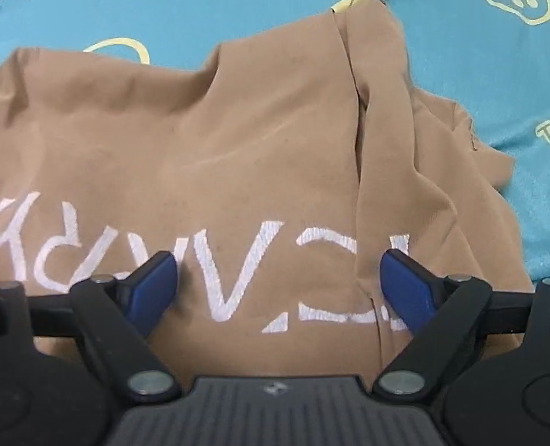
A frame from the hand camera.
| depth of the spot at pixel (x=365, y=427) (centimeters) | 5.2 |
| depth of the spot at pixel (x=255, y=99) (centimeters) | 18.6 |
| depth of the spot at pixel (x=12, y=89) (centimeters) | 18.6 |
| depth of the spot at pixel (x=109, y=100) (centimeters) | 19.1 |
| depth of the spot at pixel (x=405, y=0) (centimeters) | 29.9 |
| depth of the spot at pixel (x=28, y=111) (centimeters) | 19.0 |
| the spot at pixel (x=547, y=348) depth from viewpoint (centimeters) | 6.1 |
